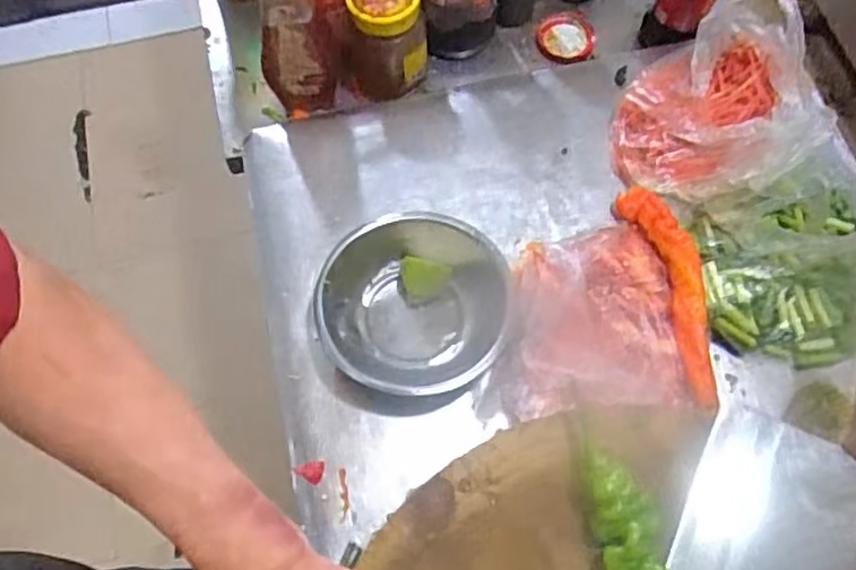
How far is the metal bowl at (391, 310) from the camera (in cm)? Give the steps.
Opposite edges: (312, 305), (509, 305)
True span ≈ 17.1 cm
Apparent span = 509 − 312 = 197 px
Focal length ≈ 720 px
Depth = focal length × true span / apparent span = 720 × 17.1 / 197 = 62.5 cm
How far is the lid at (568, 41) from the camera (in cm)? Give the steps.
Opposite edges: (535, 38), (595, 38)
True span ≈ 6.9 cm
Apparent span = 595 − 535 = 60 px
Depth = focal length × true span / apparent span = 720 × 6.9 / 60 = 82.8 cm
